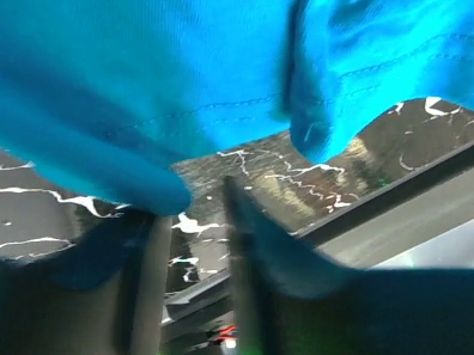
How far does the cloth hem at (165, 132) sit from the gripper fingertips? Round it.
0.04m
